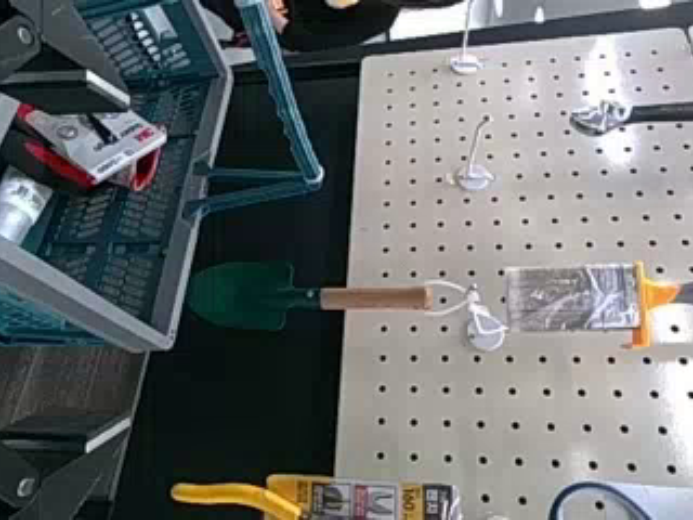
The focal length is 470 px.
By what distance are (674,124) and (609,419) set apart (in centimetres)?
33.8

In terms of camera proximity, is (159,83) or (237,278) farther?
(159,83)

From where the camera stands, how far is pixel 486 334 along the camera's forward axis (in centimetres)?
44.2

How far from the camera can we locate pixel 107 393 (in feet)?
1.728

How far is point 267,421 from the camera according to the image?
1.610ft

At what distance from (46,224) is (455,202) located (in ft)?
1.344

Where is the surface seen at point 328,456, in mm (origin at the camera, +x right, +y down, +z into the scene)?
(-18, 192, 461)

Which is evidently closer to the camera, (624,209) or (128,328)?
(128,328)

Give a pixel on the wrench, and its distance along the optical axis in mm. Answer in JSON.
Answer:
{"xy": [687, 111], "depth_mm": 413}

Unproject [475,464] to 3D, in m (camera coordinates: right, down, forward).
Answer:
(0.109, 0.174, 0.399)

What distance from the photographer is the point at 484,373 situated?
43.1cm

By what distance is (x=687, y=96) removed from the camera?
1.733 feet

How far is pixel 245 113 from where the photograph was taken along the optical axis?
677 millimetres

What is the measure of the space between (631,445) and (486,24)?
1.938 ft

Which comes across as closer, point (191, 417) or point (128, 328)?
point (128, 328)

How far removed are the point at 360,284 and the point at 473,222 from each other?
0.452 ft

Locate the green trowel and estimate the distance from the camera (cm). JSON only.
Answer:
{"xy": [241, 295], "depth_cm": 40.9}

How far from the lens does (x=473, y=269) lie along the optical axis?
0.477 meters

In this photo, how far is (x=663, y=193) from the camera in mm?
479
